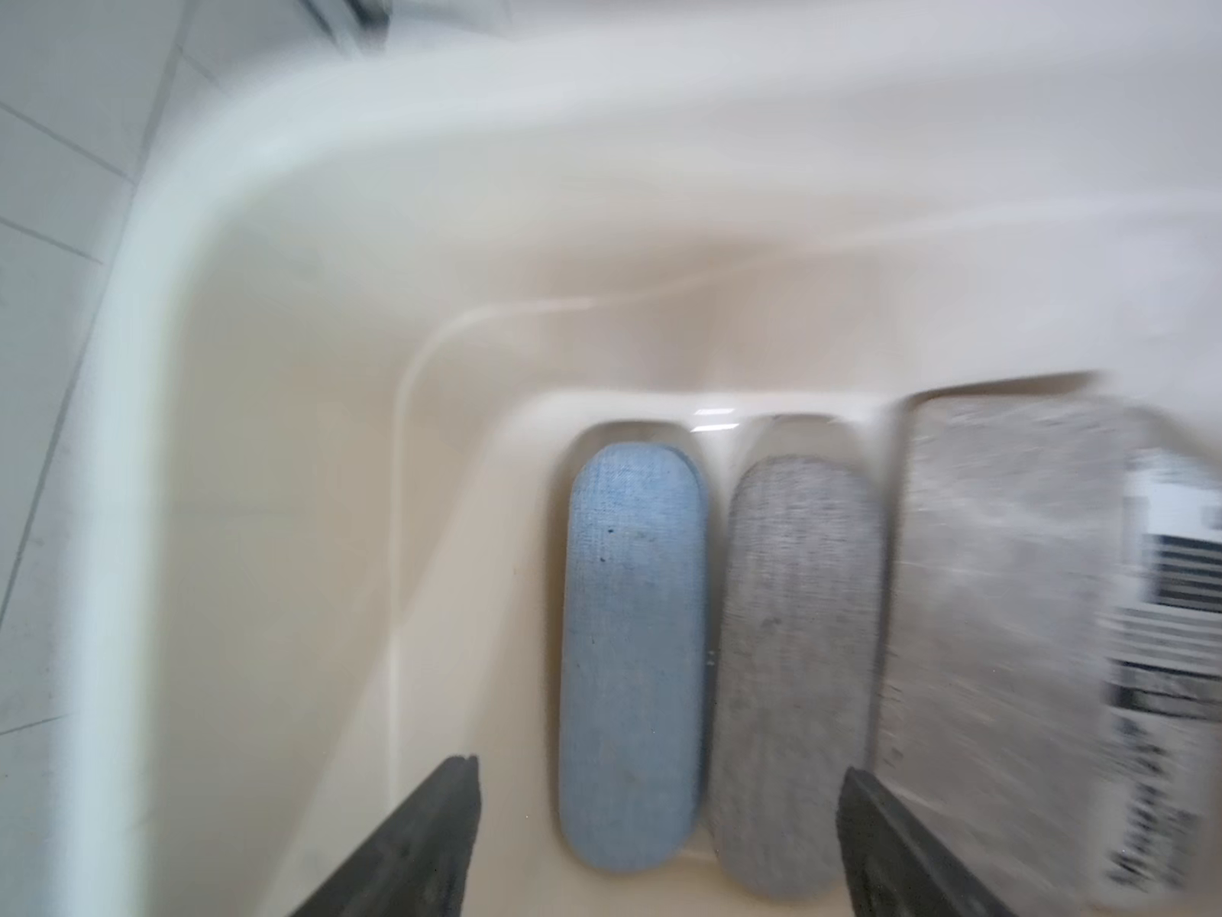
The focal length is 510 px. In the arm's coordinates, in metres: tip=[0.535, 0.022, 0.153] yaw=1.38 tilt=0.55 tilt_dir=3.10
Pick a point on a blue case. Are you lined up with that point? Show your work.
Blue case: pixel (632, 659)
Spot straight below the gripper: (687, 638)
Error right in the image ≈ -0.021 m
Error up in the image ≈ -0.007 m
Image right, in the arm's axes = (cos(yaw), sin(yaw)) = (cos(1.38), sin(1.38)) = (0.190, 0.982)
Image up, in the arm's axes = (-sin(yaw), cos(yaw)) = (-0.982, 0.190)
Move = error right · image right + error up · image up = -0.021 · (0.190, 0.982) + (-0.007) · (-0.982, 0.190) = (0.003, -0.022) m
Target = tip + move = (0.535, 0.022) + (0.003, -0.022) = (0.538, 0.000) m
Length of the move = √(0.003² + (-0.022)²) = 0.022 m
Lined up (within 0.02 m)? 0.022 ≥ 0.02, so no
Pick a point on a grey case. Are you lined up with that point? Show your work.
Grey case: pixel (795, 668)
Spot straight below the gripper: (687, 638)
Error right in the image ≈ 0.041 m
Error up in the image ≈ -0.008 m
Image right, in the arm's axes = (cos(yaw), sin(yaw)) = (cos(1.38), sin(1.38)) = (0.190, 0.982)
Image up, in the arm's axes = (-sin(yaw), cos(yaw)) = (-0.982, 0.190)
Move = error right · image right + error up · image up = 0.041 · (0.190, 0.982) + (-0.008) · (-0.982, 0.190) = (0.016, 0.039) m
Target = tip + move = (0.535, 0.022) + (0.016, 0.039) = (0.551, 0.061) m
Length of the move = √(0.016² + 0.039²) = 0.042 m
Lined up (within 0.02 m)? 0.042 ≥ 0.02, so no
